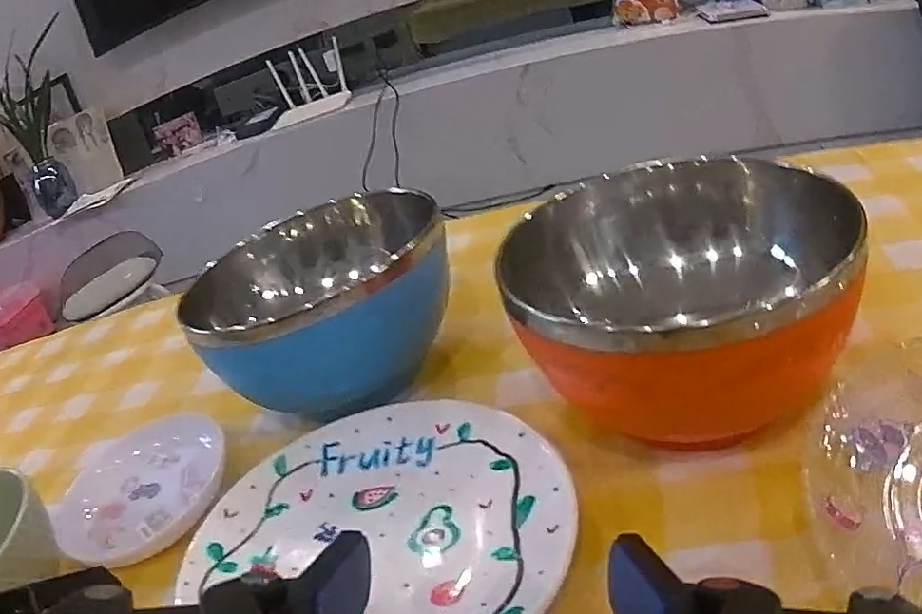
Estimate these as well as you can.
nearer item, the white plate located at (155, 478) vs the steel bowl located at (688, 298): The steel bowl.
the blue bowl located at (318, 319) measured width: 10.8cm.
